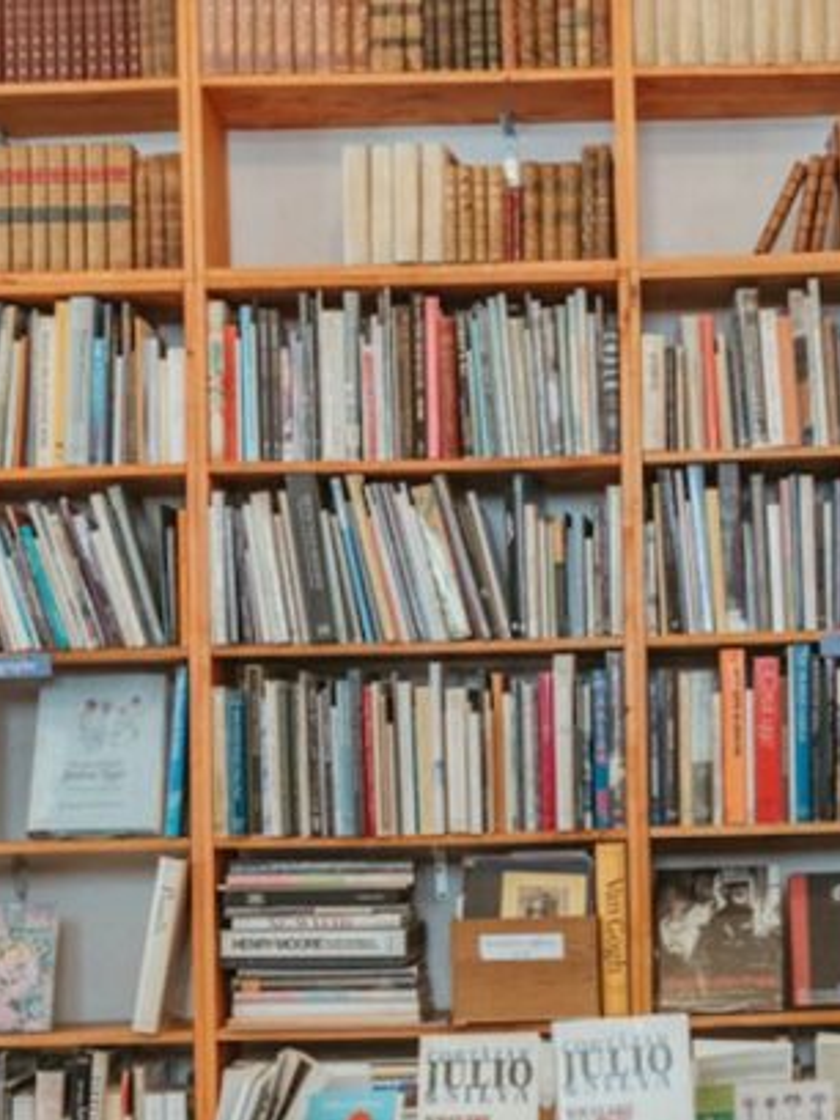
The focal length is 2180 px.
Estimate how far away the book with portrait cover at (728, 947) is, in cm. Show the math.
Edge pixels: (720, 864), (720, 1013)
Physical size ≈ 30.6 cm
Apparent size = 1013 - 864 = 149 px
Depth = focal length * physical size / apparent size = 2180 * 30.6 / 149 = 447.7 cm
